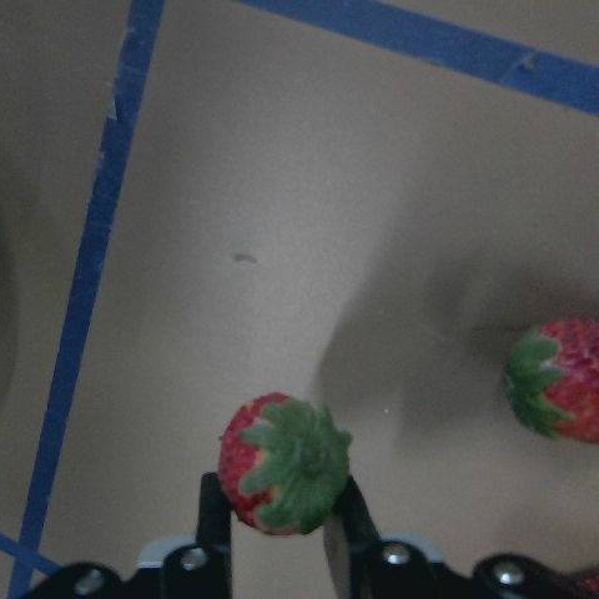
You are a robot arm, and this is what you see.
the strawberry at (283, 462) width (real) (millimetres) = 31
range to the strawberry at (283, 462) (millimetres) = 134
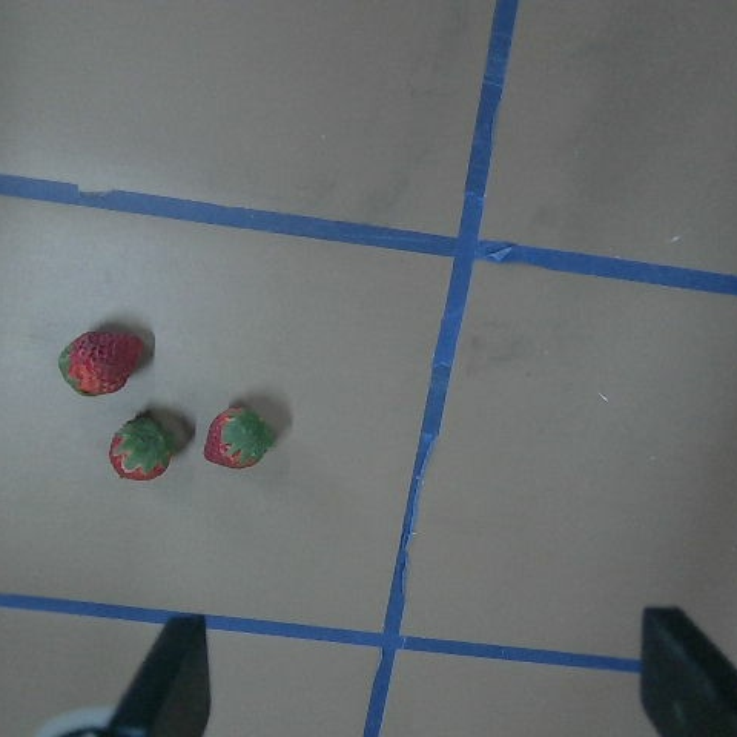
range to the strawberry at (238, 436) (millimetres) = 351
